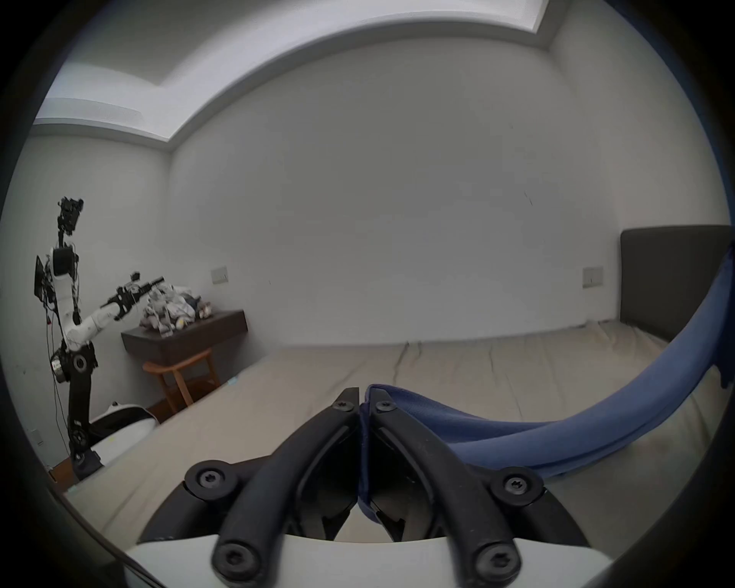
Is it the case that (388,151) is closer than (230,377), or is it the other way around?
(388,151)

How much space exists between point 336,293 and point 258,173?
0.848 meters

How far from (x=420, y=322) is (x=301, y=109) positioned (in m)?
1.351

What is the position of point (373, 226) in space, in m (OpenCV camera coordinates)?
(0.027, -0.306, 0.949)

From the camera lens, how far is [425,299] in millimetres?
951

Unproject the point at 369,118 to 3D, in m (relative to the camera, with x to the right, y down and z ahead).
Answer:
(0.007, -0.882, 0.857)

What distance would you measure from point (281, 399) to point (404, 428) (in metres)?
0.709

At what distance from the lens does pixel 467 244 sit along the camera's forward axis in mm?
867

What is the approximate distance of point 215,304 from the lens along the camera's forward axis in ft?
4.187

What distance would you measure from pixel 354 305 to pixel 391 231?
38.6 centimetres

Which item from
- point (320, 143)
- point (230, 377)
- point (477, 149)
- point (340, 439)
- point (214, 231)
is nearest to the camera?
point (340, 439)

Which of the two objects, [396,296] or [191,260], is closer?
[396,296]

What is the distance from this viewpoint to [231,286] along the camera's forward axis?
47.56 inches

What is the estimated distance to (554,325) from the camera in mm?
813

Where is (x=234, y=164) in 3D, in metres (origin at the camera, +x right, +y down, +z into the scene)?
(-0.856, -0.841, 1.069)

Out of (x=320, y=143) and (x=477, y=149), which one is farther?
(x=320, y=143)

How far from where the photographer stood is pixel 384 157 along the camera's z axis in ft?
2.889

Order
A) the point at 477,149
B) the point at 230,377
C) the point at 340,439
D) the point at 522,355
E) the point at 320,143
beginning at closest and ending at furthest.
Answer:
the point at 340,439 → the point at 522,355 → the point at 477,149 → the point at 320,143 → the point at 230,377

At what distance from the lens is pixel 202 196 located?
3.843ft

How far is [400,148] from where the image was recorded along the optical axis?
0.856 m

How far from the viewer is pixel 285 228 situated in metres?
1.051

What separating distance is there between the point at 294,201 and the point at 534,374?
1273mm

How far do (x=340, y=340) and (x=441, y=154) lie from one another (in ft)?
3.362
